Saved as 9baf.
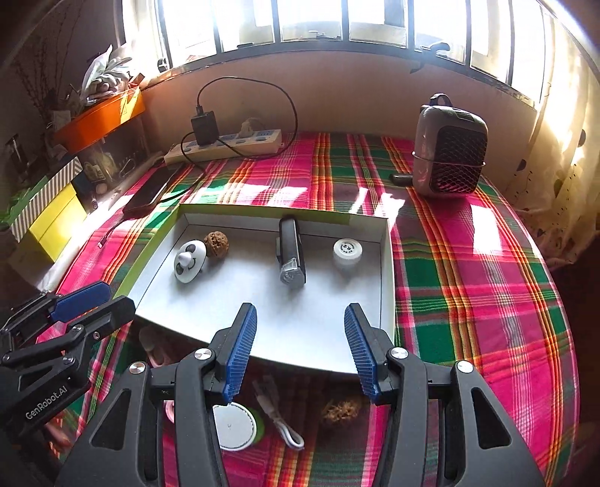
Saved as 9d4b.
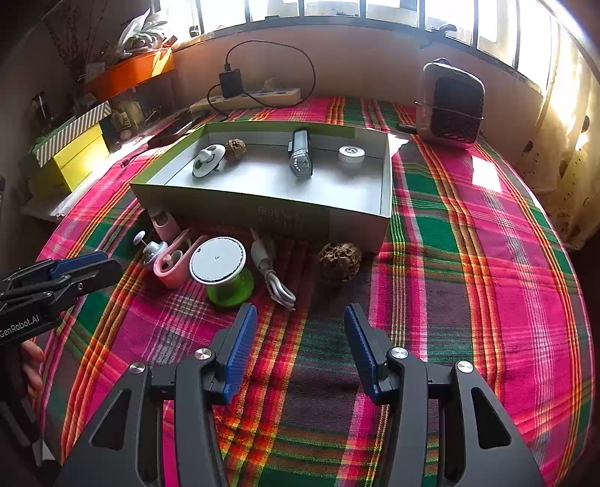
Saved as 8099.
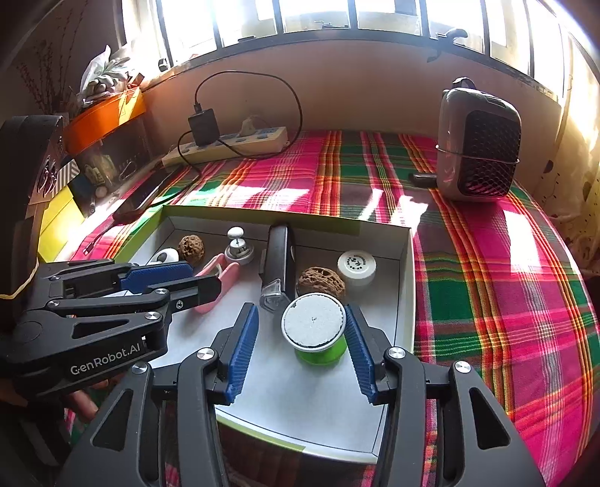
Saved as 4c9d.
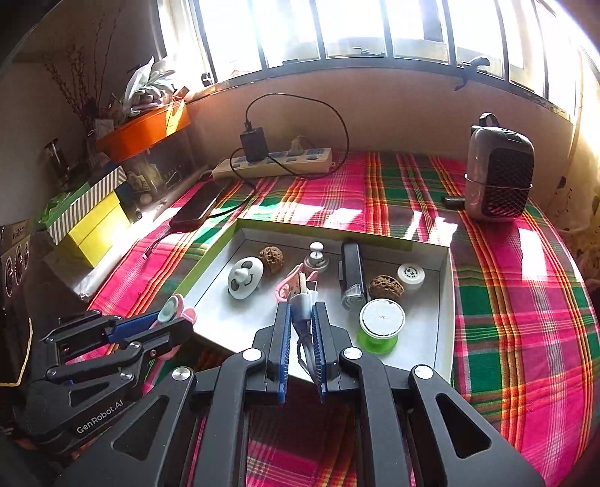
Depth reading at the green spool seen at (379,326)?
around 14.8cm
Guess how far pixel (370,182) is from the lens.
around 36.0cm
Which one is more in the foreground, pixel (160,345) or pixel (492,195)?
pixel (160,345)
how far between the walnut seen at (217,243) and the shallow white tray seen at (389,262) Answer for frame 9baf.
around 16.3cm
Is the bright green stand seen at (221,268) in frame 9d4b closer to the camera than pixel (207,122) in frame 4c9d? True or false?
true
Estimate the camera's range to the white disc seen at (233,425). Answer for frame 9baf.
around 10.7cm
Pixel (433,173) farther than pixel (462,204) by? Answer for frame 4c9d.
around 8.9cm
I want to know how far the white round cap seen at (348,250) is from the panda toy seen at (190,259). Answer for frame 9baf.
around 15.1cm
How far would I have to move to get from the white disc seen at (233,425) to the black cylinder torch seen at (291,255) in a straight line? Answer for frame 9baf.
around 14.0cm
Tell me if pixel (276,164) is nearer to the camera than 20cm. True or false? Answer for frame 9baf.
false
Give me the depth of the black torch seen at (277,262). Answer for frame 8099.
around 15.0cm
